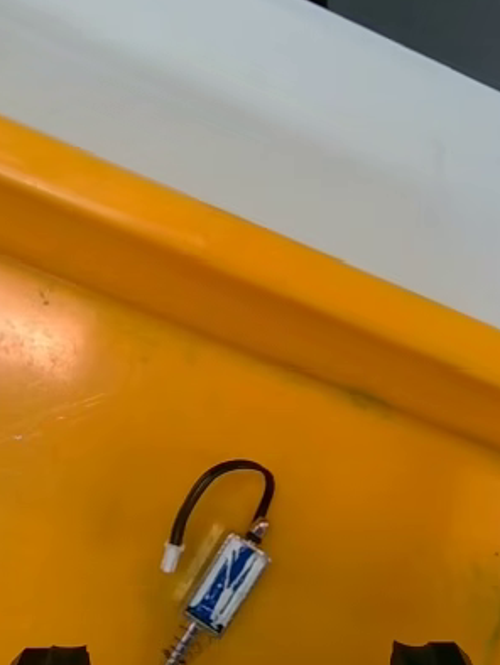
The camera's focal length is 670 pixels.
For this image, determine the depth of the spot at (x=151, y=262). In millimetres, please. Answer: About 185mm from the camera.
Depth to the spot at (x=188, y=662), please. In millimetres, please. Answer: The spot at (x=188, y=662) sits about 214mm away.
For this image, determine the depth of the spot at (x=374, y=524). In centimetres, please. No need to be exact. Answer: Its depth is about 24cm.
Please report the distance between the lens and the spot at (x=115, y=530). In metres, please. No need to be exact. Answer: Roughly 0.22m.
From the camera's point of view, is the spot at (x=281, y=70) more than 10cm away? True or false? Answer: True.
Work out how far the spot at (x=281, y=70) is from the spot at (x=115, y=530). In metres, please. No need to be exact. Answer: It's about 0.18m.
